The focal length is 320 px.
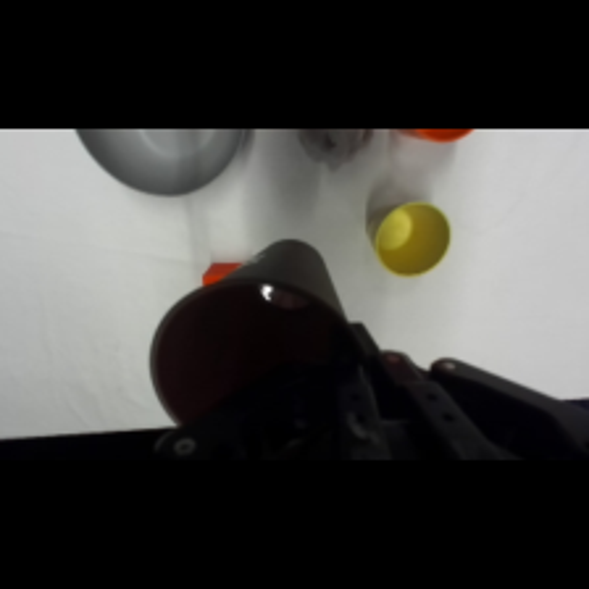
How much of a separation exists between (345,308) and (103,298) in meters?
0.337

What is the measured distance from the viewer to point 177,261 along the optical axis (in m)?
0.425

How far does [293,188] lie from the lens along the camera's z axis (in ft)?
1.298

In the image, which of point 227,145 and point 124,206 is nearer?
point 227,145

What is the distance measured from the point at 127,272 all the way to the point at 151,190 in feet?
0.453

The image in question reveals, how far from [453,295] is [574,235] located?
16.8cm

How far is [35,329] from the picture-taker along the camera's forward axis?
0.455 metres

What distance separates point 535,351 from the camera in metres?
0.478

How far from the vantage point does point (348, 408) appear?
3.31 inches

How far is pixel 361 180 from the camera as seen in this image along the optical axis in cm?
39.4

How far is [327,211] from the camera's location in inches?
15.98

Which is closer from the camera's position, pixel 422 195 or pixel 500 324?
pixel 422 195

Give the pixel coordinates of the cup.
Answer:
[251,335]

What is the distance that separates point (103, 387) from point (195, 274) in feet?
0.785

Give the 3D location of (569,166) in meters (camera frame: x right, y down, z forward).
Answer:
(0.336, -0.162, 0.390)

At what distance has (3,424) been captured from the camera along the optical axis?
50.7 cm

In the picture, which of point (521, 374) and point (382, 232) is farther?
point (521, 374)

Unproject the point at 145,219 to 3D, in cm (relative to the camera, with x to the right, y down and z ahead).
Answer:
(-19.1, -10.1, 40.6)

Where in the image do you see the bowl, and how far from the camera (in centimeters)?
(161, 159), 37.4 centimeters
